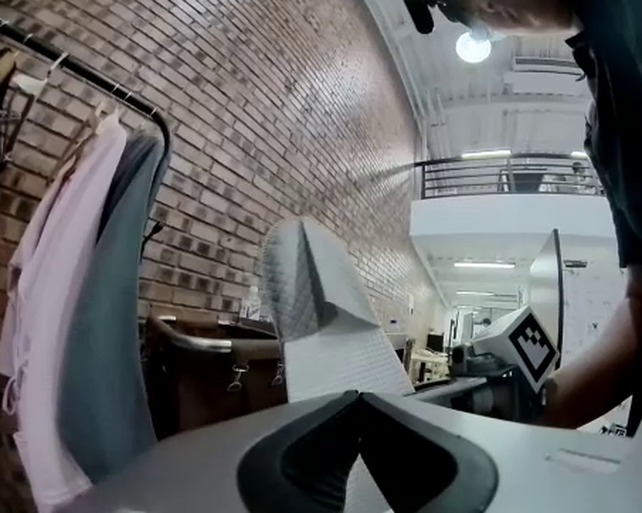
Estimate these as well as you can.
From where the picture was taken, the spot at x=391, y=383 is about 0.5ft away.
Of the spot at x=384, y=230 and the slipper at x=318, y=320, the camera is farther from the spot at x=384, y=230.
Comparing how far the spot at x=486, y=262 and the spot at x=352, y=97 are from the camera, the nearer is the spot at x=352, y=97.
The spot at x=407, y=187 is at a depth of 9.9ft.
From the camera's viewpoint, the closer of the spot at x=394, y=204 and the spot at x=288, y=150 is the spot at x=288, y=150.
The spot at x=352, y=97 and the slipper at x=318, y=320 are 7.1ft apart.
